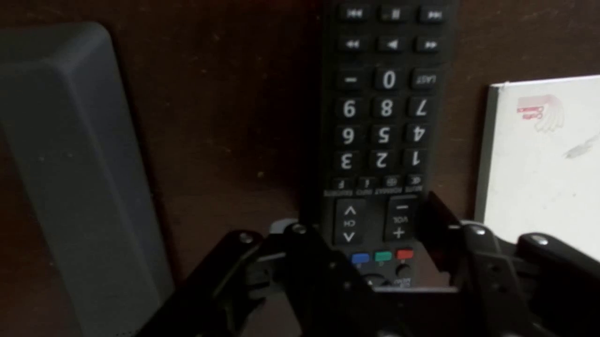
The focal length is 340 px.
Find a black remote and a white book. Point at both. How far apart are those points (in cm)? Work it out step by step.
Black remote: pixel (388, 36), depth: about 12.2 cm
White book: pixel (538, 185), depth: about 18.5 cm
Gap across the image: about 11.1 cm
Depth gap = 18.5 - 12.2 = 6.3 cm
Straight-line distance = sqrt(gap across the image^2 + depth gap^2) = sqrt(11.1^2 + 6.3^2) = 12.8 cm
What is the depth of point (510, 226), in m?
0.19
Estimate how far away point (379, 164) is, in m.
0.14
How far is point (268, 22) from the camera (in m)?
0.15
